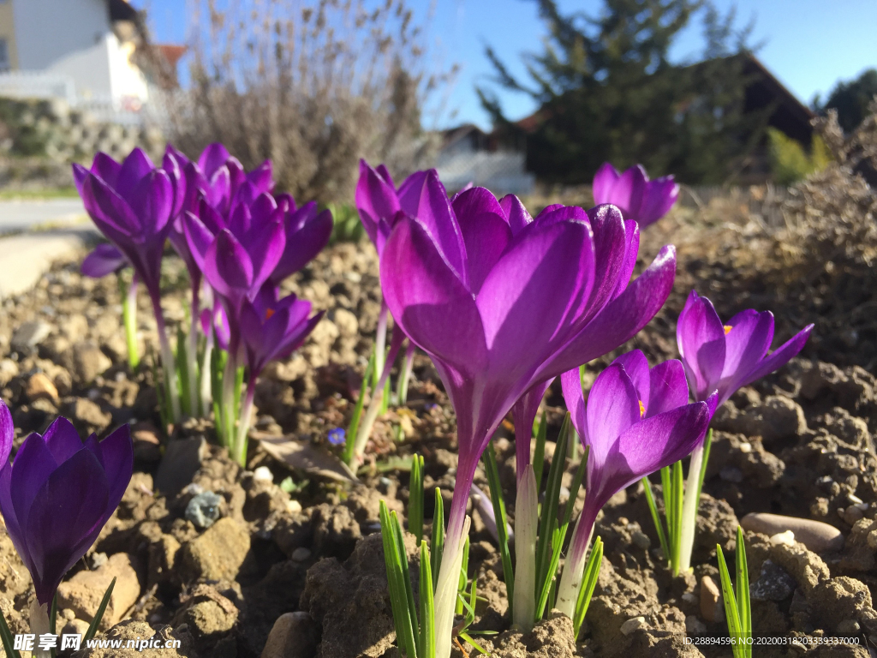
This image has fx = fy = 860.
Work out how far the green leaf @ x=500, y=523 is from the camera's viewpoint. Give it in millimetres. 257 mm
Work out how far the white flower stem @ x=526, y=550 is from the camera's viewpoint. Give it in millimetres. 240 mm
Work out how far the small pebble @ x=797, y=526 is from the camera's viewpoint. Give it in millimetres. 317 mm
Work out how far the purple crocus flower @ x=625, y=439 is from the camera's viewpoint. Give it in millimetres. 221 mm
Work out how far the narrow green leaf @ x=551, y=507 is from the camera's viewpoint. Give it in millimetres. 252 mm
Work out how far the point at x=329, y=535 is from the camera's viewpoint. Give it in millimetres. 309 mm
